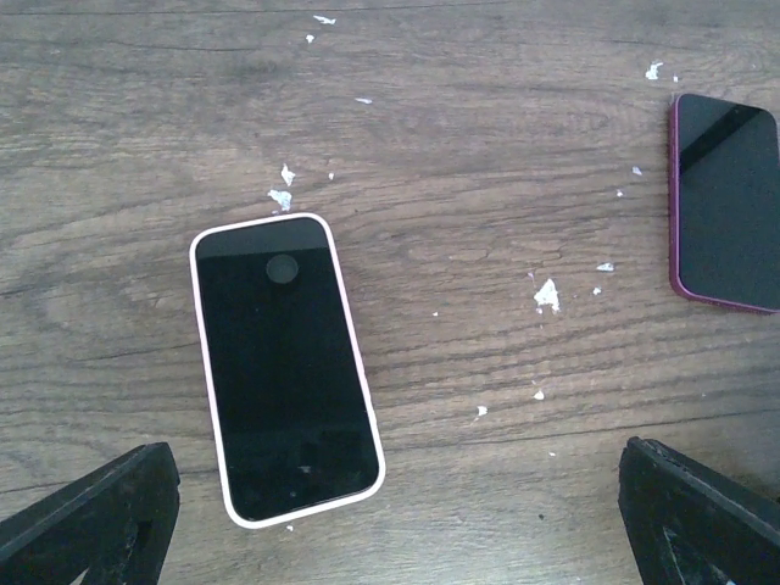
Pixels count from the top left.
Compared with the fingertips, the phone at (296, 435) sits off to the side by 0.048 metres left.
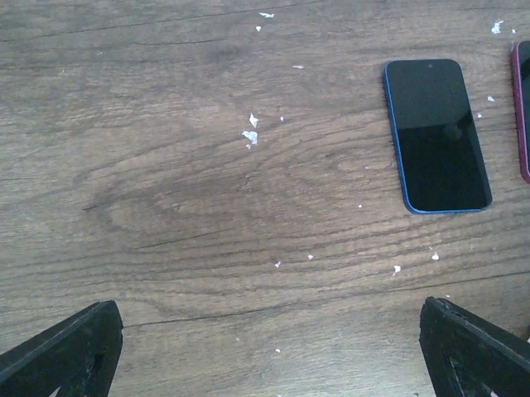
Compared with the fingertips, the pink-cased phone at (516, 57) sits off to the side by 0.236 metres right.
